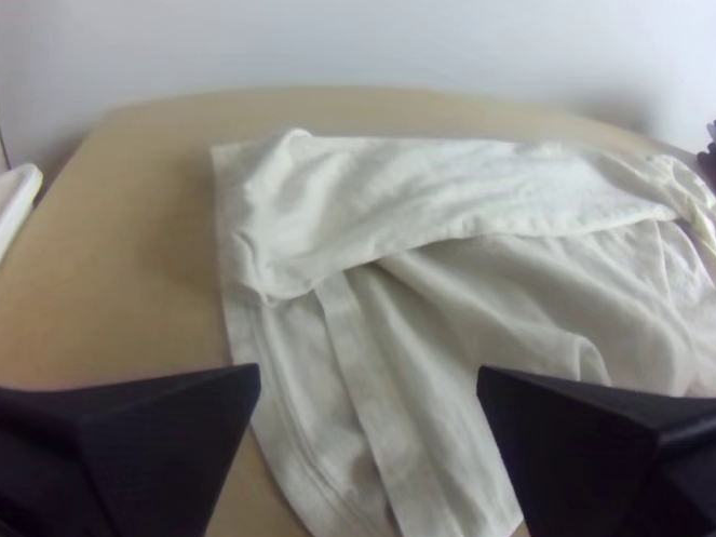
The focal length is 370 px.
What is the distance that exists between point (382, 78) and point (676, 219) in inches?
17.98

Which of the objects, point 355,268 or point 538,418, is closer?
point 538,418

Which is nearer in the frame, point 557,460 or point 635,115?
point 557,460

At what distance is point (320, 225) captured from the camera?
0.217 meters

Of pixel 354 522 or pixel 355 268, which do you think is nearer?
pixel 354 522

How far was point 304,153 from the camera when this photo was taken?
26.0 centimetres

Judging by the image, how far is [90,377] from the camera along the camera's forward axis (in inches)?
6.05

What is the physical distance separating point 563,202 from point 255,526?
303 millimetres

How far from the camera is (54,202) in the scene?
9.89 inches

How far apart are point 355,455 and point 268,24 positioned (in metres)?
0.535

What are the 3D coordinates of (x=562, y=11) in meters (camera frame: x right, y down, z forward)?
(0.340, -0.440, 0.448)

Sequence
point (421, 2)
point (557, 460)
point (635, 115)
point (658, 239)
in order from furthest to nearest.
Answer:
point (635, 115)
point (421, 2)
point (658, 239)
point (557, 460)

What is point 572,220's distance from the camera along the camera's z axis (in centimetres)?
25.7

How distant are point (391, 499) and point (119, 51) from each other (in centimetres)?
63.2

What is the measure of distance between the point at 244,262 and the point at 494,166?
0.220 meters

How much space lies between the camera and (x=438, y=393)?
16.8 cm

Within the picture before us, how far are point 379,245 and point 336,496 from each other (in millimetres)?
131

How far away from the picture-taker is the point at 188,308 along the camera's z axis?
0.626 ft

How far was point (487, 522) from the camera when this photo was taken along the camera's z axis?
0.409 ft

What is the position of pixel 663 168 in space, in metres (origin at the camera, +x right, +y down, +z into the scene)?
(0.379, -0.130, 0.335)

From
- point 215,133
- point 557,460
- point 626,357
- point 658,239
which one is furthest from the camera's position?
point 215,133

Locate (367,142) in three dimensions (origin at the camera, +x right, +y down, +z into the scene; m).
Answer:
(0.007, -0.102, 0.288)

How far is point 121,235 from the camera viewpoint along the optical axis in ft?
0.746
